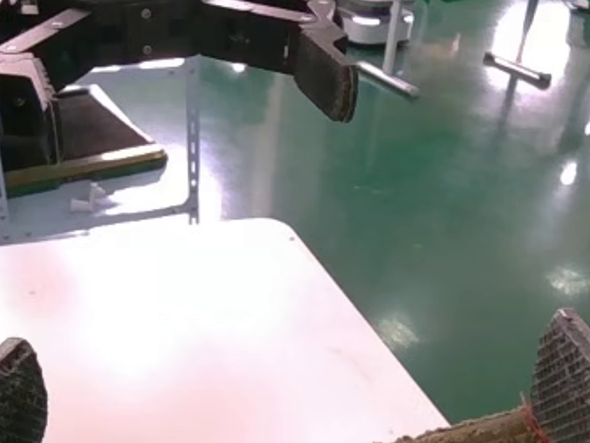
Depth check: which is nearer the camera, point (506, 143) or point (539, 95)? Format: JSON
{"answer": "point (506, 143)"}
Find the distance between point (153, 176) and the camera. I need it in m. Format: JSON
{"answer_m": 2.04}
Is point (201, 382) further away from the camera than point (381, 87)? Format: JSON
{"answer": false}
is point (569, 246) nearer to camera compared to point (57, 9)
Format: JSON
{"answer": false}
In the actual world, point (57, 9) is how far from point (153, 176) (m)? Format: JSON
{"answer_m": 1.76}
